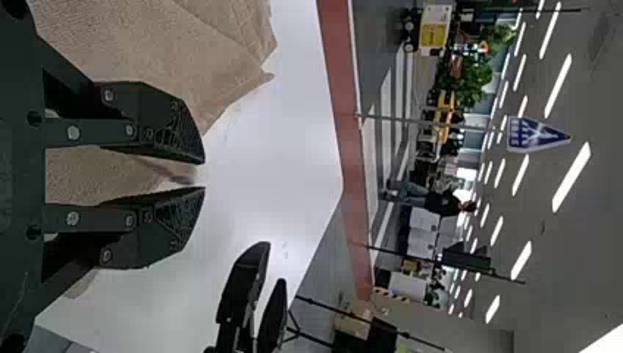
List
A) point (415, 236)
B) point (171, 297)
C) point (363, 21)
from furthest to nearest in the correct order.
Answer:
point (415, 236)
point (363, 21)
point (171, 297)

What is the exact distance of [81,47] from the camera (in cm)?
24.7

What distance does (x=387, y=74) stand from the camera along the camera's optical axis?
4.766 metres

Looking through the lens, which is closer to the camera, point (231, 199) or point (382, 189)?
point (231, 199)

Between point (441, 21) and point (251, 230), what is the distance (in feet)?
18.109

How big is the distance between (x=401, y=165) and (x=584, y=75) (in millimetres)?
3659

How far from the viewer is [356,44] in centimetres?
334.9

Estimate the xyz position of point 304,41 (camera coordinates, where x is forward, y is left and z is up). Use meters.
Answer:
(0.578, 0.012, 0.242)

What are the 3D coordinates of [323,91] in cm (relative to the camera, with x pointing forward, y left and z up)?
(69.9, -2.7, 18.3)

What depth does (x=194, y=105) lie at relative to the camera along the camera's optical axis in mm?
363

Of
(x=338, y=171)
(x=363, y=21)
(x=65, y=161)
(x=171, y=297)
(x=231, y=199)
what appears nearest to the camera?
(x=65, y=161)

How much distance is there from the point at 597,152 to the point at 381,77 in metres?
2.857

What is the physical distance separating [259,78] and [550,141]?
3.180m

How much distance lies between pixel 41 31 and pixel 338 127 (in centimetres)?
316.4

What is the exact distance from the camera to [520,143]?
2.821 meters

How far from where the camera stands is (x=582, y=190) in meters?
4.134

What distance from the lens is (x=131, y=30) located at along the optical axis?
0.280 meters

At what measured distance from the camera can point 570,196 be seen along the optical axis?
4.467m

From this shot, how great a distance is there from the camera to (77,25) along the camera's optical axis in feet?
0.794

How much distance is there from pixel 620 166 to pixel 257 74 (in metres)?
4.466

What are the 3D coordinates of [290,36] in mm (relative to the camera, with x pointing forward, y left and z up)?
(530, 36, 233)

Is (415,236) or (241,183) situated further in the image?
(415,236)

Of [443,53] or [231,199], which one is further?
[443,53]
